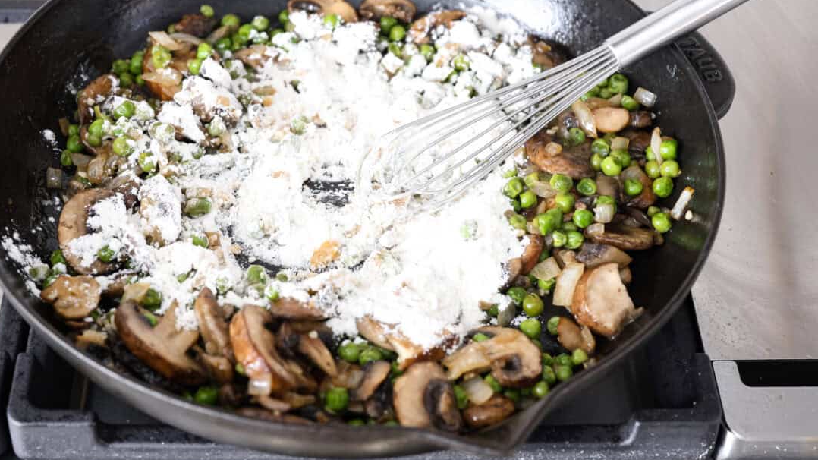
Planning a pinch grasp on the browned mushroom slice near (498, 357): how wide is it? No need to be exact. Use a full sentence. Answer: The browned mushroom slice near (498, 357) measures 21 millimeters across.
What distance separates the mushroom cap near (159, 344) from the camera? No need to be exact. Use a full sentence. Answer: The camera is separated from the mushroom cap near (159, 344) by 490 millimeters.
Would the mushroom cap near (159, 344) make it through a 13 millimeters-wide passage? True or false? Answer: false
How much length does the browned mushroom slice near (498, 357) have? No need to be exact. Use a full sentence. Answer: Measured along its longest side, the browned mushroom slice near (498, 357) is about 37 millimeters.
